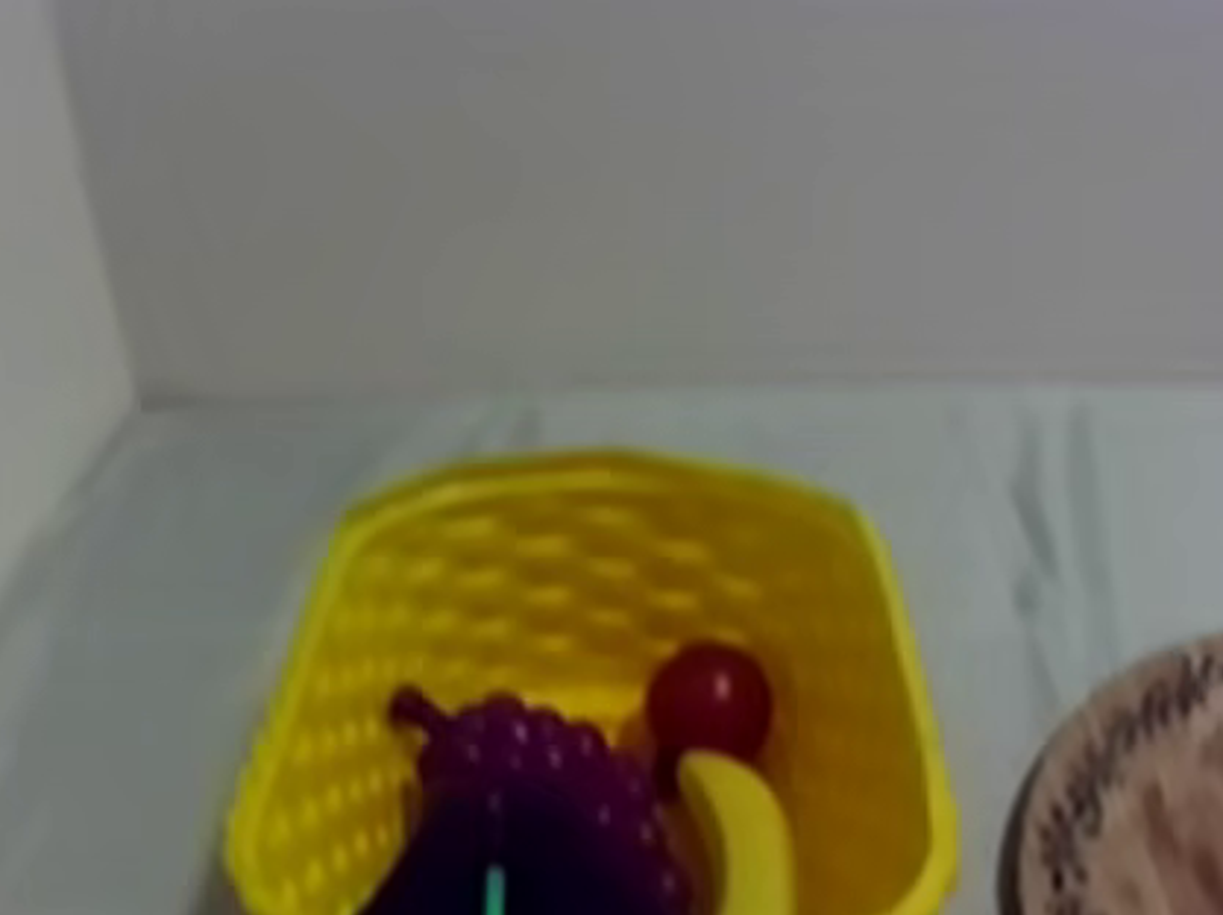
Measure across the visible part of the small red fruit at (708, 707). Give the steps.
Real span ≈ 4.9 cm
Edges: (653, 733), (768, 681)
Span in the image = √((768 − 653)² + (733 − 681)²) = 126 px
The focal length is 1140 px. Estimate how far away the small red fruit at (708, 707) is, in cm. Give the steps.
Depth = focal length × real span ÷ span in the image = 1140 × 4.9 ÷ 126 = 44.3 cm
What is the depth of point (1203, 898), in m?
0.342
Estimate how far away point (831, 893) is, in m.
0.323
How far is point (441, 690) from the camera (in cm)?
47.1
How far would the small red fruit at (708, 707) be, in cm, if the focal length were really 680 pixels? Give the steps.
Depth = focal length × real span ÷ span in the image = 680 × 4.9 ÷ 126 = 26.4 cm
